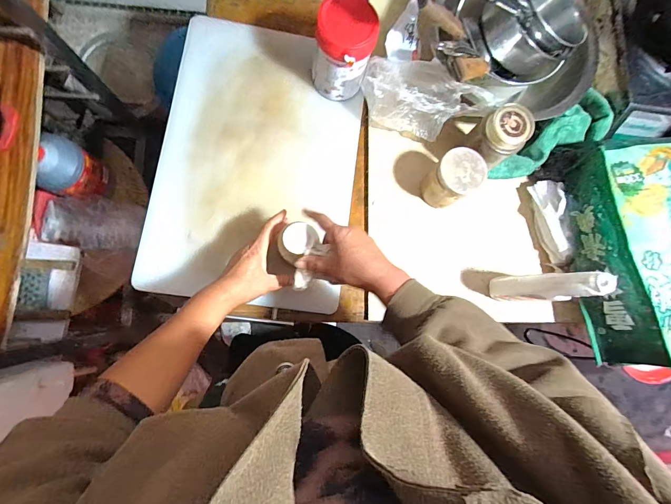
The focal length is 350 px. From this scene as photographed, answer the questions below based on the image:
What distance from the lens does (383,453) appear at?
0.214m

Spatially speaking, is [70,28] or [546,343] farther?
[546,343]

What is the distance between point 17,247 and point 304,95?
0.655 metres

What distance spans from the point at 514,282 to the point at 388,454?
1.546 ft

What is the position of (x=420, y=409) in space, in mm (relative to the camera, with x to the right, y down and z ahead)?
(62, 114, 253)

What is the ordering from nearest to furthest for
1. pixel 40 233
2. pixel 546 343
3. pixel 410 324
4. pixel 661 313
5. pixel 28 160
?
pixel 410 324 < pixel 661 313 < pixel 28 160 < pixel 40 233 < pixel 546 343

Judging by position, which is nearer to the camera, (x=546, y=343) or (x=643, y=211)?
(x=643, y=211)

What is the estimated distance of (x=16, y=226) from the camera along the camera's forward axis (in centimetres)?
71.0

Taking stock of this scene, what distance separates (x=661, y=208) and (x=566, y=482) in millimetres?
593

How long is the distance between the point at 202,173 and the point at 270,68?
0.242 meters

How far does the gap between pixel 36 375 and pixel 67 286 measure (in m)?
0.199

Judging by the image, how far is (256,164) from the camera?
649 mm

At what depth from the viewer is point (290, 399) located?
225 mm

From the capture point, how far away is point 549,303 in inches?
26.62

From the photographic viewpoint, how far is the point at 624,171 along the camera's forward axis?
600 millimetres

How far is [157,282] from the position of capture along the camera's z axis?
596 mm

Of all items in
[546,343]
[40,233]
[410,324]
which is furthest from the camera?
[546,343]

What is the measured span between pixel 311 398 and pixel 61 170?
2.858 ft

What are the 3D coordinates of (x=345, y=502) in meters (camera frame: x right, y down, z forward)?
(0.006, 0.140, 0.195)

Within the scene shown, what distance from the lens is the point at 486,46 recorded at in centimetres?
63.5

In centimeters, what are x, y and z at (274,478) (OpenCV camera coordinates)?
(-3.3, 12.0, 18.5)

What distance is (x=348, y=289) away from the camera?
650 millimetres

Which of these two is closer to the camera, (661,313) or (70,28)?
(661,313)
